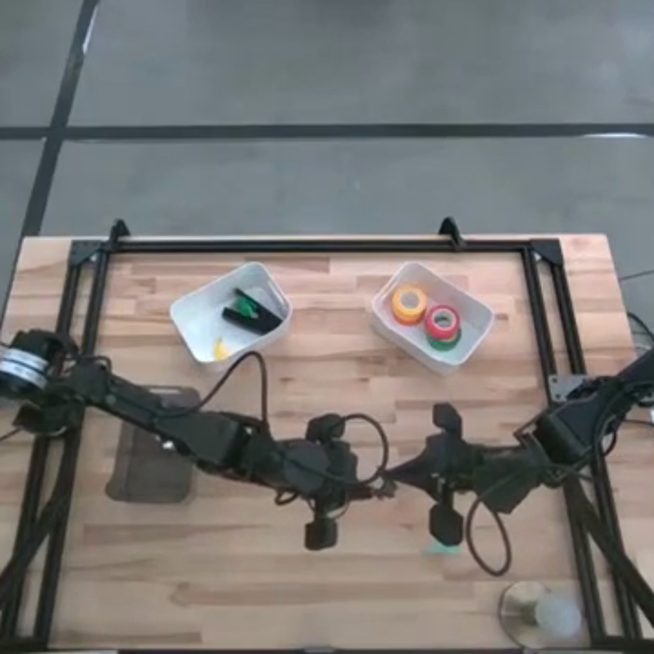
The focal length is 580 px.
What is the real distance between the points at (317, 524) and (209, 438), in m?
0.180
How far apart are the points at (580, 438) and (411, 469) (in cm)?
23.4
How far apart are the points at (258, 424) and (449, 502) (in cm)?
27.9
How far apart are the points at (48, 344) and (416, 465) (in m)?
0.518
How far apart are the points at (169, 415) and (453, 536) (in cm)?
39.3
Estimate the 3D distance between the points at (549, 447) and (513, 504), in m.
0.100
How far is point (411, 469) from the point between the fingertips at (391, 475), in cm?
3.3
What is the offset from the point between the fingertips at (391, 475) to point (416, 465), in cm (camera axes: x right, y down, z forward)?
3.2, -2.0, -2.7
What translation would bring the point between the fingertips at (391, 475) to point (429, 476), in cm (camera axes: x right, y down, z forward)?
4.4, -1.2, -5.6
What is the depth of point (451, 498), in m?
0.774
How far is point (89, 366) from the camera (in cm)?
66.7
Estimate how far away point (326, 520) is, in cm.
74.3
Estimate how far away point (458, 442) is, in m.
0.756
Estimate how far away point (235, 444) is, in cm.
73.3
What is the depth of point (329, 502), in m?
0.763
